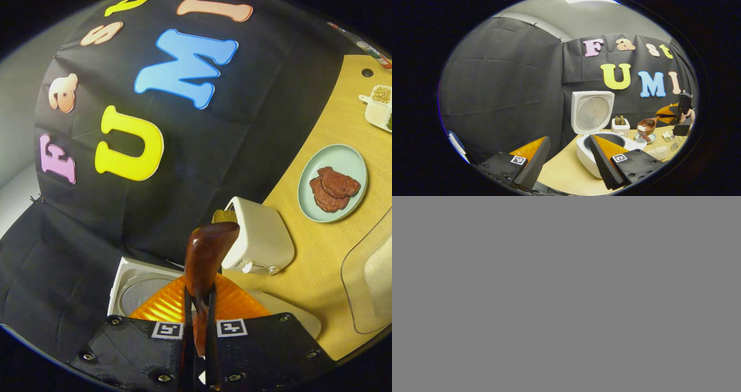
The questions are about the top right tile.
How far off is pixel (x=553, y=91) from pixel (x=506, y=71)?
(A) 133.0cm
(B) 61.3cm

B

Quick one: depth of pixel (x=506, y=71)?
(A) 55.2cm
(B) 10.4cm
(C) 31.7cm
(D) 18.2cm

A

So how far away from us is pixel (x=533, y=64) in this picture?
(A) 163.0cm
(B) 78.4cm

B

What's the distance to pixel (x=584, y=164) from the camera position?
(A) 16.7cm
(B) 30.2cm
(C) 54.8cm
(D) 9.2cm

B

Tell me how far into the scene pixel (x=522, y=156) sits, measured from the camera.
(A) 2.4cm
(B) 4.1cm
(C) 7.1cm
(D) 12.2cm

C

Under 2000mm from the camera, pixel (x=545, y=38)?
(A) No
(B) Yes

B

